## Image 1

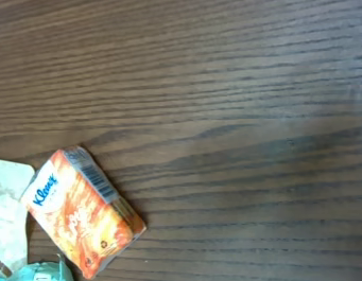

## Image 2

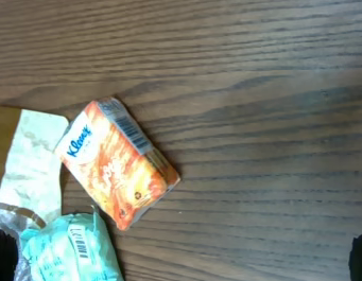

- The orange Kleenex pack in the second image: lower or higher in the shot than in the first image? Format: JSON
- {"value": "higher"}
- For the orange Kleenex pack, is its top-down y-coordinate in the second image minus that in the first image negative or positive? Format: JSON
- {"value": "negative"}
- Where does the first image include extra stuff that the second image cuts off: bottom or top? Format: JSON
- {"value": "top"}
